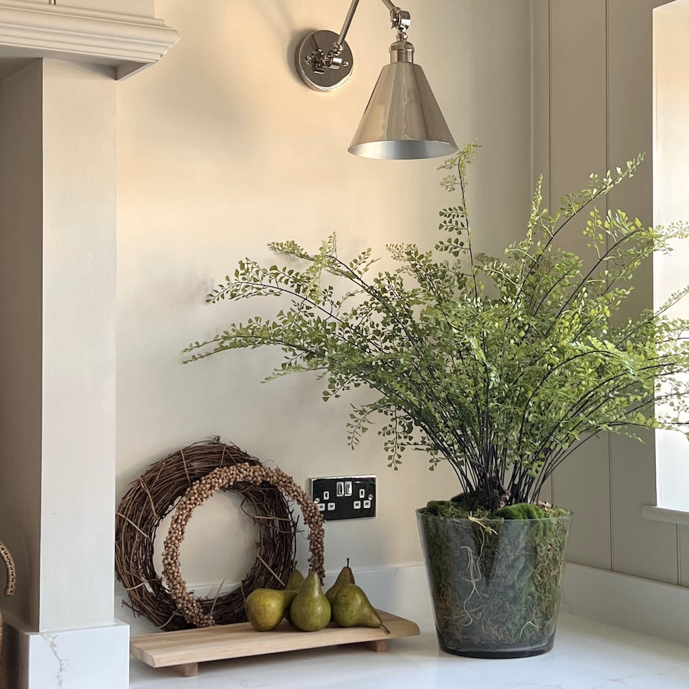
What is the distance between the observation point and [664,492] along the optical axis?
1.65 metres

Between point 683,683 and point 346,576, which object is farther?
point 346,576

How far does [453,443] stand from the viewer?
1.53m

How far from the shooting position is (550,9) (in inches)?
77.4

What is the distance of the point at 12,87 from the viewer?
136cm

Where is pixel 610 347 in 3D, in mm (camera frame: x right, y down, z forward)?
(370, 4, 1293)

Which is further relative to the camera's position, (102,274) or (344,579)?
(344,579)

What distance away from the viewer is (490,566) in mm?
1428

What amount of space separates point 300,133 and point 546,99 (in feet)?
1.84

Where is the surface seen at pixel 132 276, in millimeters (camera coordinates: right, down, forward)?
(-369, -119, 1616)

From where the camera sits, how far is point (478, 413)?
1467 millimetres

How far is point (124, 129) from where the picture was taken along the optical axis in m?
1.61

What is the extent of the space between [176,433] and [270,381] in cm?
20

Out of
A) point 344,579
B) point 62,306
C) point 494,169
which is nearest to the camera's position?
point 62,306

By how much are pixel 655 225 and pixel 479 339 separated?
19.2 inches

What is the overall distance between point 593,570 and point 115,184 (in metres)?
1.15

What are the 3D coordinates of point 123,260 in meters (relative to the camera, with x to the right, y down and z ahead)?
(-0.38, -0.14, 1.61)

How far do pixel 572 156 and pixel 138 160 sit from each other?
34.3 inches

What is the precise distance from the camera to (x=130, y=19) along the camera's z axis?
126 centimetres

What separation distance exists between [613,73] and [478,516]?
92 cm

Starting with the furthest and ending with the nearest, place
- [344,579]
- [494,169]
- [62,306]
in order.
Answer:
[494,169], [344,579], [62,306]

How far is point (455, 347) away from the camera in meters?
1.49

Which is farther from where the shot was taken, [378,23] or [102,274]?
[378,23]
